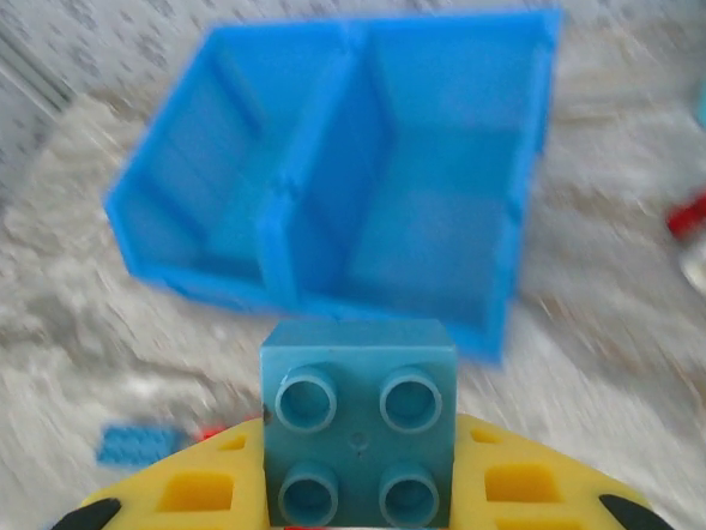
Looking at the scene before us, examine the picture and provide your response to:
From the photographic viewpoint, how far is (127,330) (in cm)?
43.7

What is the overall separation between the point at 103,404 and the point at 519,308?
0.359 m

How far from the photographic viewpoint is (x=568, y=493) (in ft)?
0.204

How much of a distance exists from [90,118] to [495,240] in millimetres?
560

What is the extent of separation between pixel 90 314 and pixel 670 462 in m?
0.491

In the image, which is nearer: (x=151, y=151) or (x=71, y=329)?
(x=151, y=151)

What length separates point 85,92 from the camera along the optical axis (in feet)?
2.166

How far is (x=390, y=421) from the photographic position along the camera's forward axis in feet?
0.230

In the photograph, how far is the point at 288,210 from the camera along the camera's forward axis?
30.6 cm

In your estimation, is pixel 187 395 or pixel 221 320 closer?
pixel 187 395

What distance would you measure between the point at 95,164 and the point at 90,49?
0.559 feet

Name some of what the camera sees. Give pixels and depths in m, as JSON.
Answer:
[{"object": "bin", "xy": [338, 172], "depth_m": 0.361}, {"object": "square light blue lego", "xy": [358, 417], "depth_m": 0.073}]

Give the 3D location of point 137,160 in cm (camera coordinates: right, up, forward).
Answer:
(-17.5, 8.5, 37.7)

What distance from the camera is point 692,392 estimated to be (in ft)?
0.954

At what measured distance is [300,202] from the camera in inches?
12.48

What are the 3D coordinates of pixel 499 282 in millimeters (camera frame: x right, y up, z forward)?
(79, -9, 253)

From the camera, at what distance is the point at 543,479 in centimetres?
6.7
